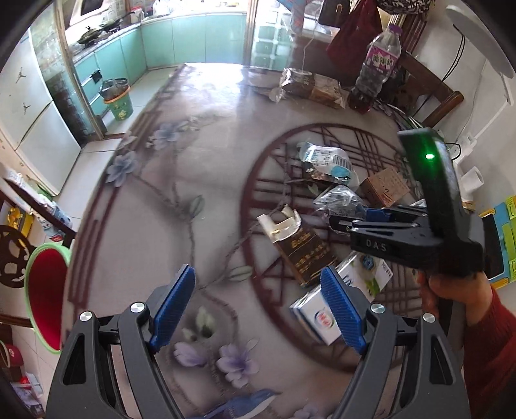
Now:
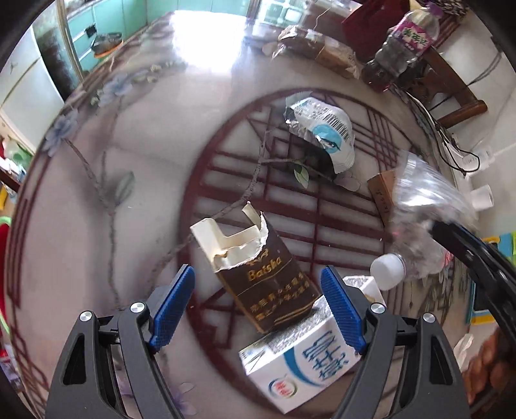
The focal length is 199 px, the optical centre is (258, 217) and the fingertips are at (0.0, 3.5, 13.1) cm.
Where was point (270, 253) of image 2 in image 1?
[303, 230]
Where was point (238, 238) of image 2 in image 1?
[283, 224]
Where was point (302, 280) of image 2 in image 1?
[324, 246]
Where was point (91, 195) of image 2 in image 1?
[168, 212]
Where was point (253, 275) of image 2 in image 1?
[295, 243]
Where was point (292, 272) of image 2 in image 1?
[318, 241]
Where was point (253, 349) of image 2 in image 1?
[299, 299]
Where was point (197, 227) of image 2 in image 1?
[259, 220]
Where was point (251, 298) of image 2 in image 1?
[295, 258]
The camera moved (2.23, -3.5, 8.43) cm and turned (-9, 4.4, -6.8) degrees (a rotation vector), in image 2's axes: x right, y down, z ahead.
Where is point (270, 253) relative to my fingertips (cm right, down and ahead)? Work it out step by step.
Same point in image 1: (303, 230)
Lens distortion: small
Without the rotation = (303, 230) rotated by (9, -4.4, 6.8) degrees = (287, 203)
Parallax in y = 203 − 253 = -50 px
Pixels from centre = 203 − 217 = -14 px
Depth = (focal length × move down − pixels from centre × move ahead) / parallax = (199 × (-3.5) − (-14) × 8.43) / (-50) = (-696.5 − (-118.02)) / (-50) = -578.48 / (-50) = 11.6 cm
Right of the camera = (x − centre x) × depth / focal length = (270 − 258) × 11.6 / 199 = 0.7 cm
Down from the camera = (y − centre y) × depth / focal length = (253 − 217) × 11.6 / 199 = 2.1 cm
Offset = (right, down, depth) − fingertips = (0.7, 2.1, 11.6) − (0.0, 3.5, 13.1) = (0.7, -1.4, -1.5) cm
Would the fingertips close on that exact spot? maybe
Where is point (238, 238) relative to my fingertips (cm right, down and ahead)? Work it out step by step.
Same point in image 1: (283, 224)
Lens distortion: small
Without the rotation = (283, 224) rotated by (9, -4.4, 6.8) degrees = (269, 195)
Parallax in y = 195 − 238 = -43 px
Pixels from centre = 195 − 217 = -22 px
Depth = (focal length × move down − pixels from centre × move ahead) / parallax = (199 × (-3.5) − (-22) × 8.43) / (-43) = (-696.5 − (-185.46)) / (-43) = -511.04 / (-43) = 11.9 cm
Right of the camera = (x − centre x) × depth / focal length = (238 − 258) × 11.9 / 199 = -1.2 cm
Down from the camera = (y − centre y) × depth / focal length = (238 − 217) × 11.9 / 199 = 1.3 cm
Offset = (right, down, depth) − fingertips = (-1.2, 1.3, 11.9) − (0.0, 3.5, 13.1) = (-1.2, -2.2, -1.2) cm
Would the fingertips close on that exact spot? no
